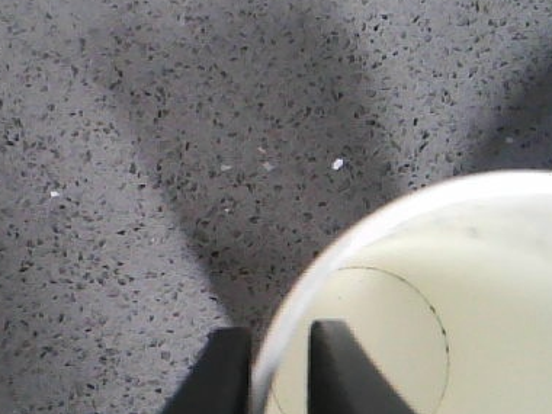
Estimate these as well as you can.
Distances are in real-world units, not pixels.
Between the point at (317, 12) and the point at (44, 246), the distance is 11.9 cm.
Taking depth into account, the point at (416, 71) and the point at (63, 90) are 11.8 cm apart.
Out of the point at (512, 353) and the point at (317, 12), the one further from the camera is the point at (317, 12).
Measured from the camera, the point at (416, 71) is 24.4 cm away.
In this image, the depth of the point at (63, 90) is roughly 23.3 cm.
